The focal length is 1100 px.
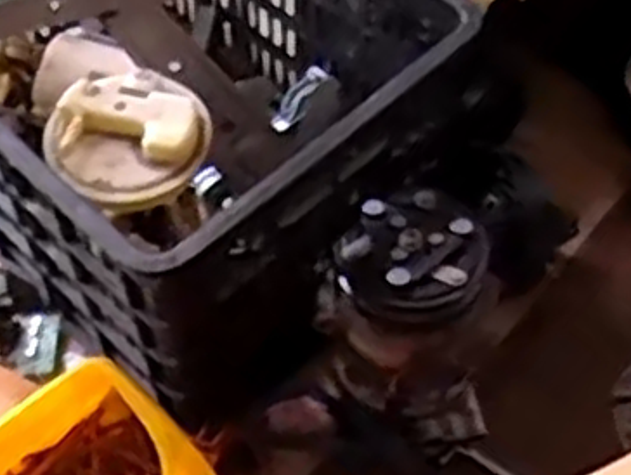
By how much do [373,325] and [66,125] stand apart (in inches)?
10.81

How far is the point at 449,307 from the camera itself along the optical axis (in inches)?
31.97

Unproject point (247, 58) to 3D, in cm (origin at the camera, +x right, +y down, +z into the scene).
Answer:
(-7.3, -19.1, 116.0)

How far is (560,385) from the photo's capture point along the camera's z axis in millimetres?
978

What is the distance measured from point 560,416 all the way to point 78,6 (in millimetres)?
536

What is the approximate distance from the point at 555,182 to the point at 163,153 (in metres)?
0.489

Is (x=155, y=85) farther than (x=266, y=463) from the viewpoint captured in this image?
No

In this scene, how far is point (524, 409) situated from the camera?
0.988 metres

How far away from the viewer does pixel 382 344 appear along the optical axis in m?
0.849

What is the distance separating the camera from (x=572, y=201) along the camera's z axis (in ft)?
3.703

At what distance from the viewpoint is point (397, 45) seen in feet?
3.125

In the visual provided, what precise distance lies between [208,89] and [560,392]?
0.403m

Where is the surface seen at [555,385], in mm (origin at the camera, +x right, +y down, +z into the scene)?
(210, 129, 979)

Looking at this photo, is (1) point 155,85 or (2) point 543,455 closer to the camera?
(1) point 155,85

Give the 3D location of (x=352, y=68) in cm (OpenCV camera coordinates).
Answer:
(3.4, -15.5, 100.0)

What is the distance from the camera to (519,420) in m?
0.993

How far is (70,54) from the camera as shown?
104.6cm

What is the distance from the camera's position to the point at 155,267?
2.358 feet

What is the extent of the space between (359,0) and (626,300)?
414 millimetres

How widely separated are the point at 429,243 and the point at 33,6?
0.361 metres
